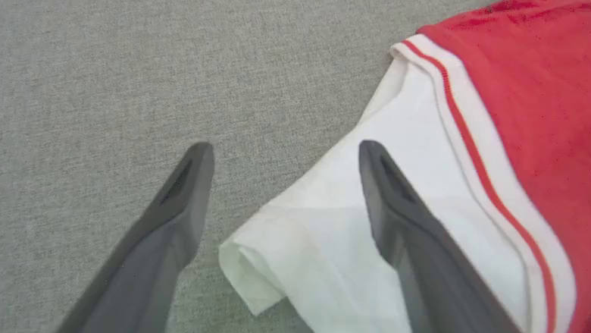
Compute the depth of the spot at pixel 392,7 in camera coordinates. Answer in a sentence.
I'd estimate 190 mm.
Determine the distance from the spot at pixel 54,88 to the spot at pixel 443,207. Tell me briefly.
About 186 mm.
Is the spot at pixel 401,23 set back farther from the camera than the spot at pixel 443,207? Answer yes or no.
yes
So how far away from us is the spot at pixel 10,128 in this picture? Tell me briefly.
Estimated at 165 mm.
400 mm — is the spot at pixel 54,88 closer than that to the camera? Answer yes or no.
yes
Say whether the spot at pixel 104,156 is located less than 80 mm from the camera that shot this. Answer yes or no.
no
